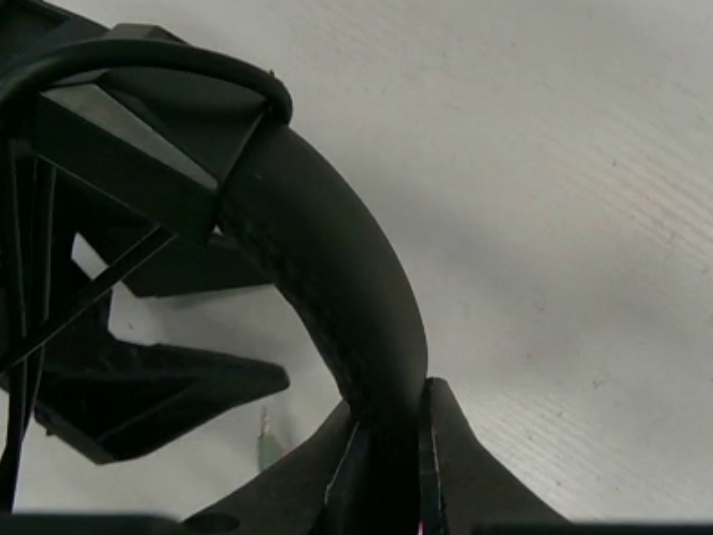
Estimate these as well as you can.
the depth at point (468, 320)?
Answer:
Depth: 31.6 cm.
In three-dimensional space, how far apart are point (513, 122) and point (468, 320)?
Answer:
Just about 9.0 cm.
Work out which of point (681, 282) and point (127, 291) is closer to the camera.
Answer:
Point (681, 282) is closest.
